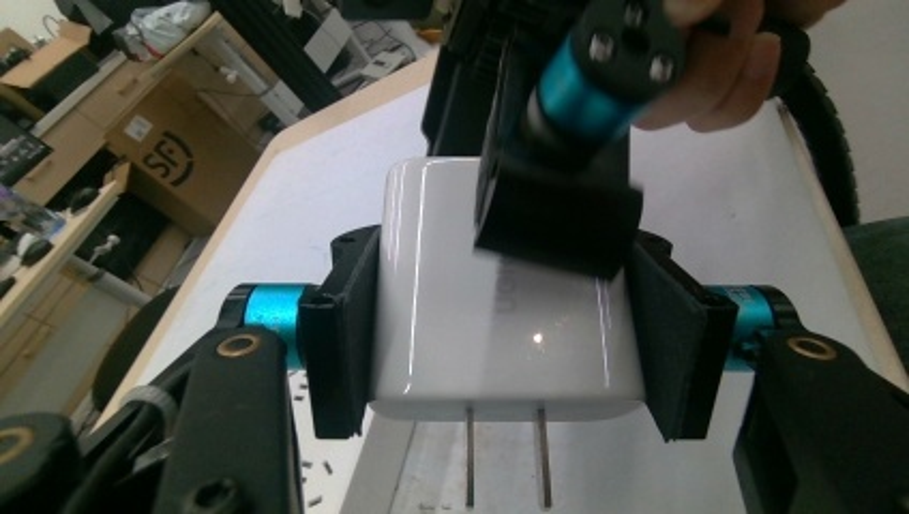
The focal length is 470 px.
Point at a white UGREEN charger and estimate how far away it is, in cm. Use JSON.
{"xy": [507, 333], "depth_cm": 9.1}
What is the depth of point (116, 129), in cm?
215.8
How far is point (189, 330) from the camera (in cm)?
42.0
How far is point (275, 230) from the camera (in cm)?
45.4
